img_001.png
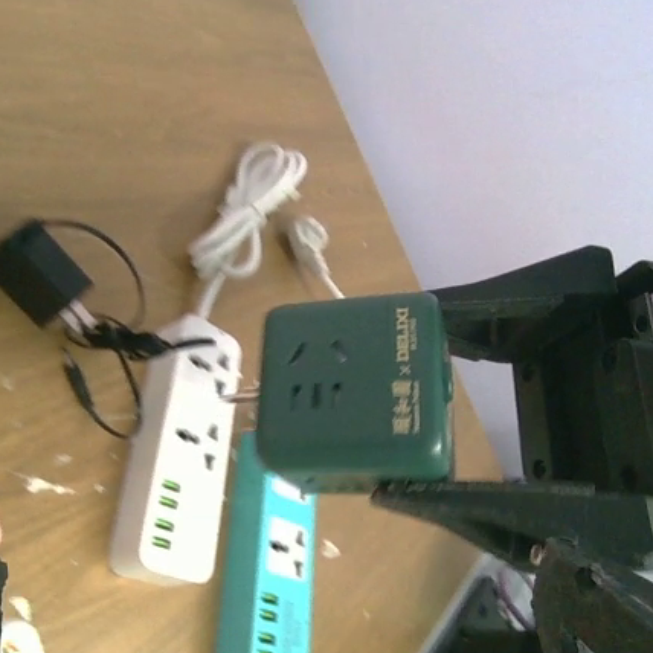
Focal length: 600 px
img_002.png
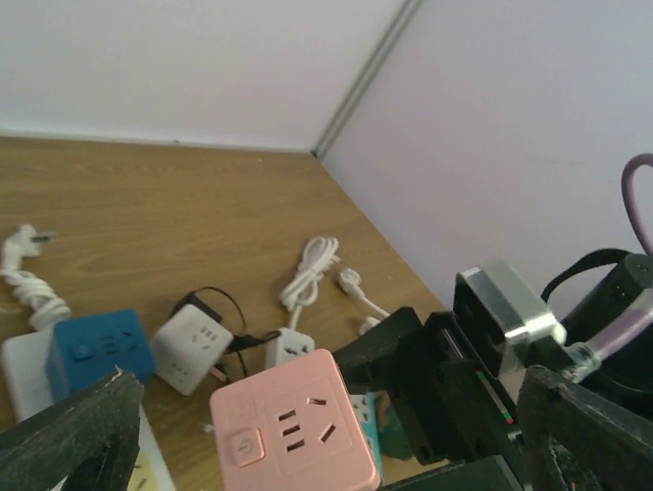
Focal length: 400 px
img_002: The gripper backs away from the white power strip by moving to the right.
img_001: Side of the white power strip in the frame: left.
